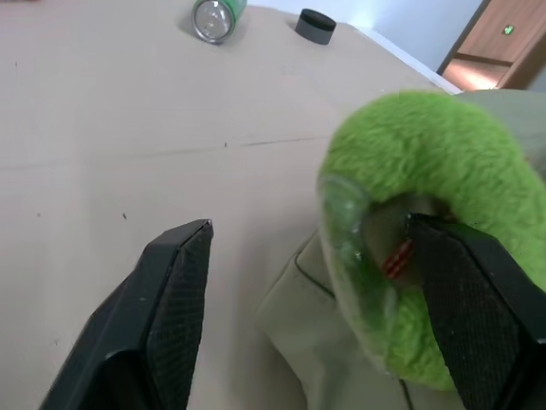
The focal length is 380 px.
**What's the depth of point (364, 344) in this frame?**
Measured from the camera, point (364, 344) is 0.100 meters away.

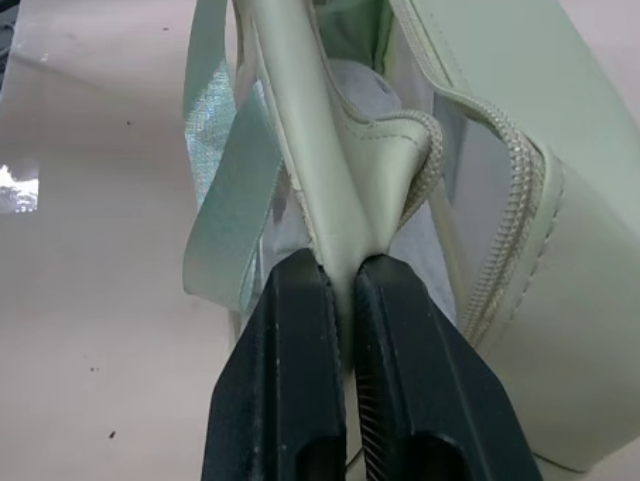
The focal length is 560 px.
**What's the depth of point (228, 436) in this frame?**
Measured from the camera, point (228, 436) is 0.062 meters away.

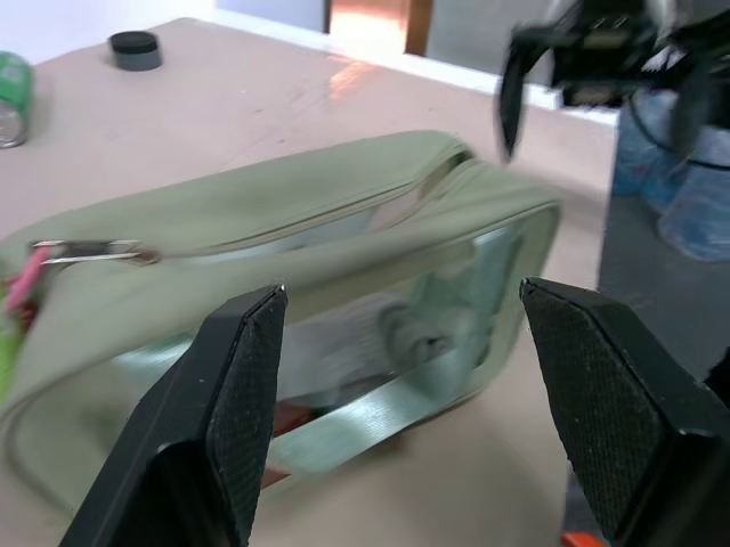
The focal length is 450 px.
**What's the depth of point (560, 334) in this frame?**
Measured from the camera, point (560, 334) is 0.085 meters away.

